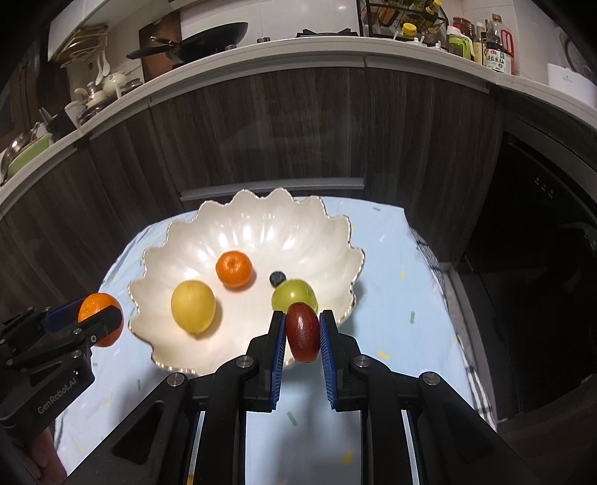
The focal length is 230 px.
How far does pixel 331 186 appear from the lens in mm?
606

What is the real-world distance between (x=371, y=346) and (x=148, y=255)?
30.2cm

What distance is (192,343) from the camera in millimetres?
229

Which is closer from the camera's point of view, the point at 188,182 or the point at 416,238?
the point at 416,238

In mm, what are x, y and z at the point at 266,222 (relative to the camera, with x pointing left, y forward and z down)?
(52, 338, -52)

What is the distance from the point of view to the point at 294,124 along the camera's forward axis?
0.497 m

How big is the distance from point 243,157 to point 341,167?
0.863 ft

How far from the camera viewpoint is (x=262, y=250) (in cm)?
33.3

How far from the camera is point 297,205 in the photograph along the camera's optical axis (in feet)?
1.057

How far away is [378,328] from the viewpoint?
0.233 metres

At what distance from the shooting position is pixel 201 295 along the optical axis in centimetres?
22.8

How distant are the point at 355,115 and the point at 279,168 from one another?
24.4 cm

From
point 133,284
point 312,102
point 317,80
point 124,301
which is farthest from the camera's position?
point 312,102

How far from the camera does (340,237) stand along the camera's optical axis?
26.9cm

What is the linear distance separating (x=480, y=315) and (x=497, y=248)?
0.753 feet

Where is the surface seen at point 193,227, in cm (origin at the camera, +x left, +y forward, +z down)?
(16.6, 32.3, -4.5)

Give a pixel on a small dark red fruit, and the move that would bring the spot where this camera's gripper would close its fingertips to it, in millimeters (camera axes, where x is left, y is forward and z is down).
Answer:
[302, 332], offset (1, -22, 0)

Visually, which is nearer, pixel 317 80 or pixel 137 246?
pixel 137 246
